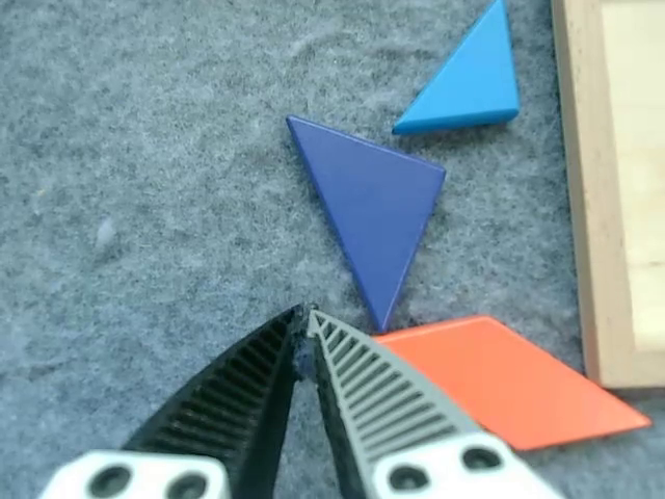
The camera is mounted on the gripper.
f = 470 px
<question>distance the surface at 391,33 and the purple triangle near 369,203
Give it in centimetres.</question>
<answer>approximately 5.3cm</answer>
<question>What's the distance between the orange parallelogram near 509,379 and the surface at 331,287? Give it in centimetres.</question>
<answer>approximately 5.3cm</answer>
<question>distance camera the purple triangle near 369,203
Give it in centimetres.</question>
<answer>approximately 12.6cm</answer>
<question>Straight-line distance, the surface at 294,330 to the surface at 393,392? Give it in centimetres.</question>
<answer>approximately 3.7cm</answer>
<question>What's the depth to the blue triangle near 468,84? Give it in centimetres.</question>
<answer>approximately 12.7cm</answer>
